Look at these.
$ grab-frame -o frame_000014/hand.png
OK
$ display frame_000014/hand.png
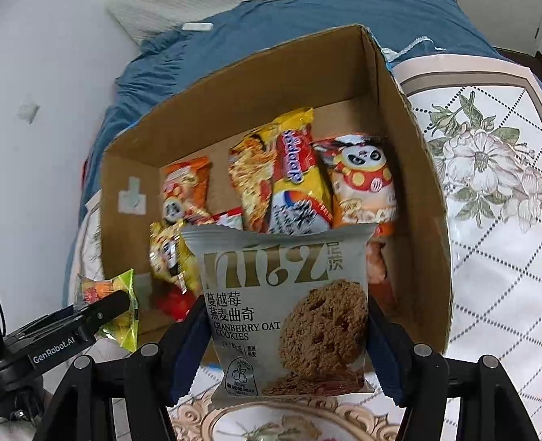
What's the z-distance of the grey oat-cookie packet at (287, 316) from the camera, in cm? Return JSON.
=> {"answer_cm": 9.5}
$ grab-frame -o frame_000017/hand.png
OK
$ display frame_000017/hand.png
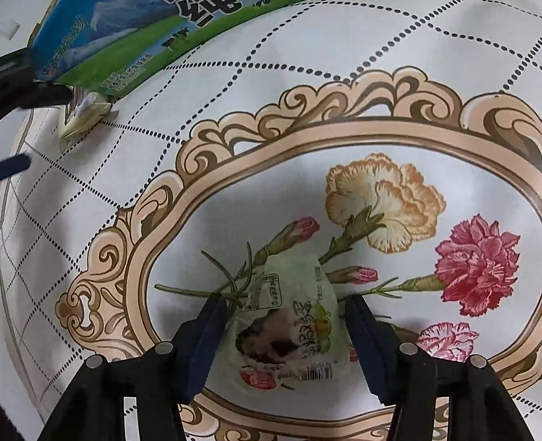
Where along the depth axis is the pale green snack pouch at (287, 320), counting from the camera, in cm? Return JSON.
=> {"answer_cm": 10.2}
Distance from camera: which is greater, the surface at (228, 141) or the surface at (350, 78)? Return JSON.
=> {"answer": "surface at (228, 141)"}
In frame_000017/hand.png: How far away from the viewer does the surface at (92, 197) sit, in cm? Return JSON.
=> {"answer_cm": 15.5}
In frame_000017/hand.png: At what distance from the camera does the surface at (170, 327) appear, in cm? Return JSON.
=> {"answer_cm": 12.7}
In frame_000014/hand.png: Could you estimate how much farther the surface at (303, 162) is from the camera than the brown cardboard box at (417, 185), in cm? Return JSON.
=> {"answer_cm": 6.7}
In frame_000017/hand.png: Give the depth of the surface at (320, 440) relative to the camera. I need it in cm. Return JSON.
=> {"answer_cm": 9.4}
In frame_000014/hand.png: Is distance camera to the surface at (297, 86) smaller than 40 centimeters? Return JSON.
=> {"answer": true}
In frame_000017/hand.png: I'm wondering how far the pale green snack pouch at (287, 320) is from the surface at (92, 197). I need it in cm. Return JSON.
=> {"answer_cm": 16.4}
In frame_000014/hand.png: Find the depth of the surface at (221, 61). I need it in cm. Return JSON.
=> {"answer_cm": 74.7}
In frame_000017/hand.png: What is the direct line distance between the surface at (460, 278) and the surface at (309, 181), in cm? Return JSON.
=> {"answer_cm": 8.4}
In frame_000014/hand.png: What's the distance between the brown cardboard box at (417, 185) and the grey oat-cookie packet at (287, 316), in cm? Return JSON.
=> {"answer_cm": 13.1}
